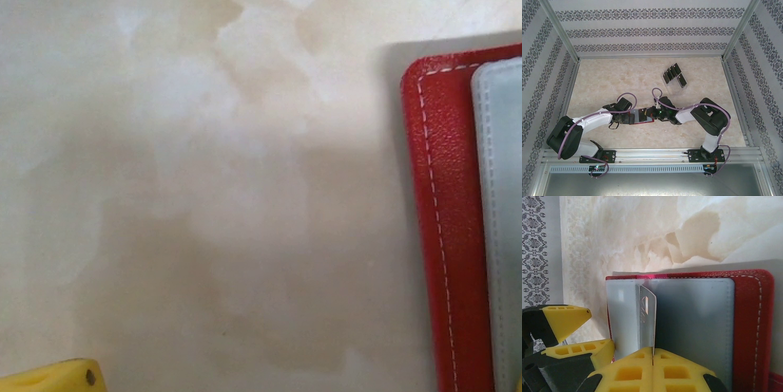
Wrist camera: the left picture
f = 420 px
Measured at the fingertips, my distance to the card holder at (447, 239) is 4.4 cm.
